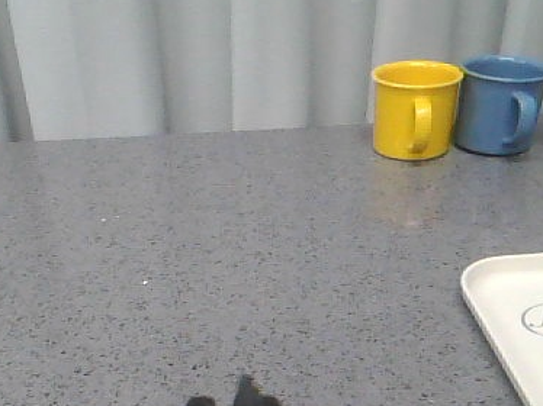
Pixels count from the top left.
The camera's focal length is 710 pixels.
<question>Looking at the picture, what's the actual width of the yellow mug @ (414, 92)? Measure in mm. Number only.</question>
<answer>66</answer>
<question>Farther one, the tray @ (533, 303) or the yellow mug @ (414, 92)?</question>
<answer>yellow mug</answer>
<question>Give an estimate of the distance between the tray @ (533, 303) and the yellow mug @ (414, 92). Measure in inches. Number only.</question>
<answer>9.3</answer>
